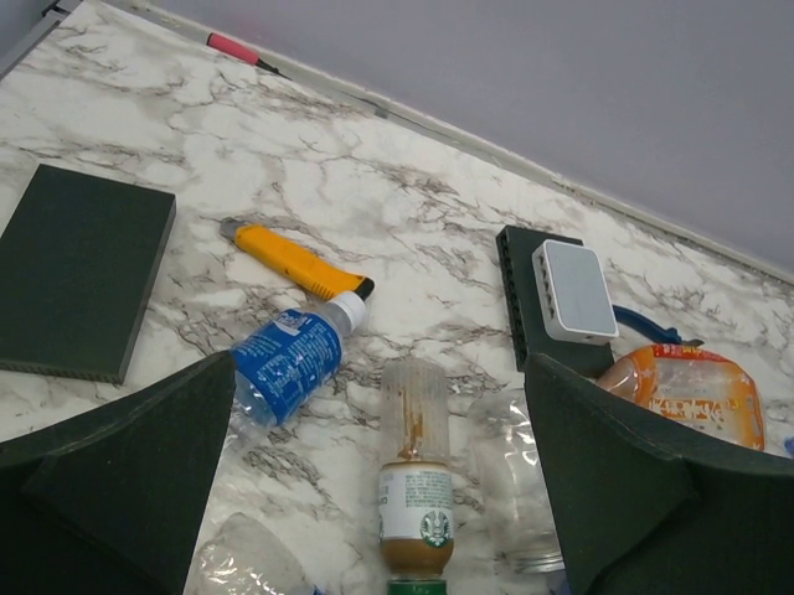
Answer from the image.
Q: Nudging the black rectangle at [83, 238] sideways with fingers on its left side in the camera's view: toward the gripper or away from the gripper?
A: toward the gripper
Q: During a left-to-right gripper sweep in the camera's view, is the black rectangle reached before or after the gripper's present spot?
A: before
